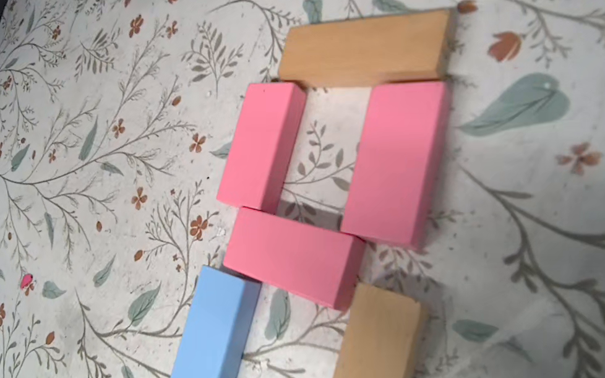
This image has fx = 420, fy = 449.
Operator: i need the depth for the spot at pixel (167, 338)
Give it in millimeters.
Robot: 220 millimeters
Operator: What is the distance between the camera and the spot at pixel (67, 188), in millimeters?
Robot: 303 millimeters
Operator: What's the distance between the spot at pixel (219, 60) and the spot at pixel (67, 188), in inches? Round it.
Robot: 6 inches
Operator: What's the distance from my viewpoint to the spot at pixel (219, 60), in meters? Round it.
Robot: 0.26 meters
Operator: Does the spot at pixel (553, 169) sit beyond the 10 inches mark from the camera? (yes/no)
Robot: no
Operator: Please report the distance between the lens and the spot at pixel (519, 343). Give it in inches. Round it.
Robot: 6 inches
